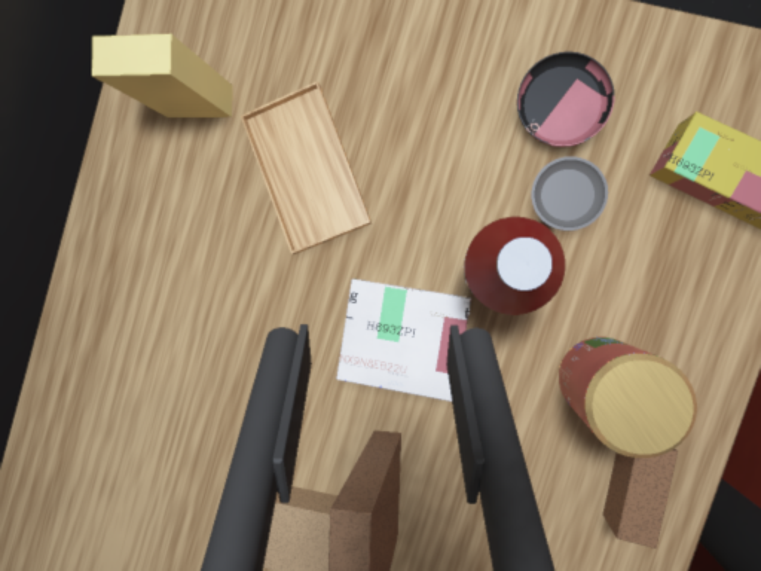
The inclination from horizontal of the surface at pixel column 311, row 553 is 0 deg.
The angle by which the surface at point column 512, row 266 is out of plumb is 90 deg.
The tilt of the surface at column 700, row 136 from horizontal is 0 deg.
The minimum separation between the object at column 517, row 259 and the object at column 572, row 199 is 23 mm.
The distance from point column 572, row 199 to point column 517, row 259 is 204 mm.
